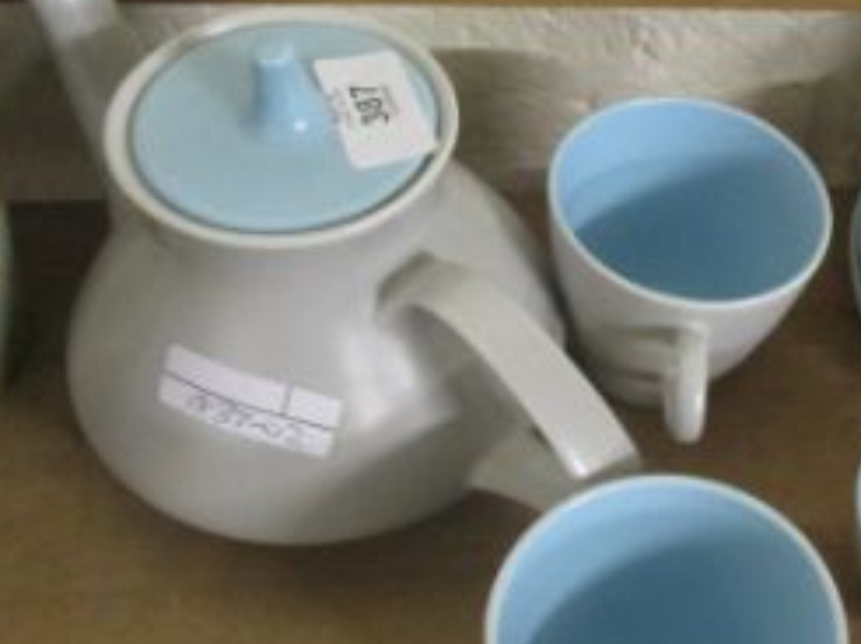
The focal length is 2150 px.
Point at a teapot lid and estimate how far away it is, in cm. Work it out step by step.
Location: (285, 124)
Edges: (131, 141), (449, 110)
Span in the image = √((449 - 131)² + (141 - 110)²) = 320 px
True span ≈ 8.3 cm
Distance from the camera = focal length · true span / span in the image = 2150 · 8.3 / 320 = 55.8 cm
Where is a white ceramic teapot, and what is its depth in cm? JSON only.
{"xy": [302, 278], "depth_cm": 55.8}
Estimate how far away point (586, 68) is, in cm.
70.7
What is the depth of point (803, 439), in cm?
67.8
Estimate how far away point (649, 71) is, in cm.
71.2
